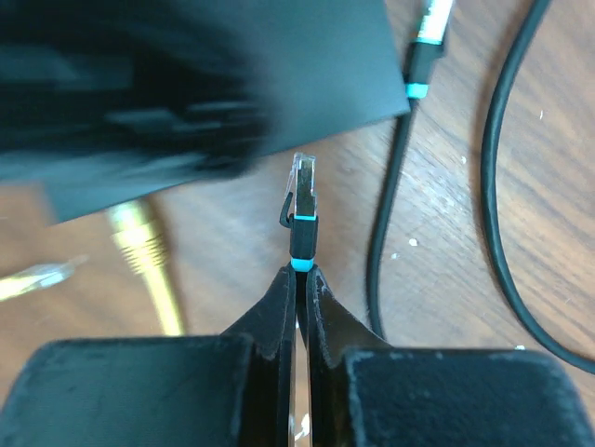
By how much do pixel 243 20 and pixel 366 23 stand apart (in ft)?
0.151

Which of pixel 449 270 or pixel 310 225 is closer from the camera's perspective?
pixel 310 225

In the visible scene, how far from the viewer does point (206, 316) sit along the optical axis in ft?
0.630

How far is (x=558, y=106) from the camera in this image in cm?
15.9

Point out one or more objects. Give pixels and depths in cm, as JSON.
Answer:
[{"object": "switch", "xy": [325, 75], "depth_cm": 13.8}, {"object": "plug", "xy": [302, 199], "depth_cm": 13.4}]

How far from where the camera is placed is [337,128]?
0.142m

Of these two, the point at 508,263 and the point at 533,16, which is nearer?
the point at 533,16

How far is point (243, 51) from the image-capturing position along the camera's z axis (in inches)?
5.51

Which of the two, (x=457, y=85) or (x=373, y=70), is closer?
(x=373, y=70)

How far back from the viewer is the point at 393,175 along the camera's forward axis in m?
0.167

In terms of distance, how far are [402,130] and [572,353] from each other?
141mm

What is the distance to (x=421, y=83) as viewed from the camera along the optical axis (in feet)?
0.485

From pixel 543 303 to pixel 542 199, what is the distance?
53mm

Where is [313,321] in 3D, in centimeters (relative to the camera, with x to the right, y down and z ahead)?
(0.2, 2.3, 9.0)

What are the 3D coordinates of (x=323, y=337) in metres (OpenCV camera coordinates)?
(0.004, 0.023, 0.079)

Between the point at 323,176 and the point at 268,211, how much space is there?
31 millimetres

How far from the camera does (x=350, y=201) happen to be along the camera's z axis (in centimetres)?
17.4

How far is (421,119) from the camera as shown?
0.537 ft
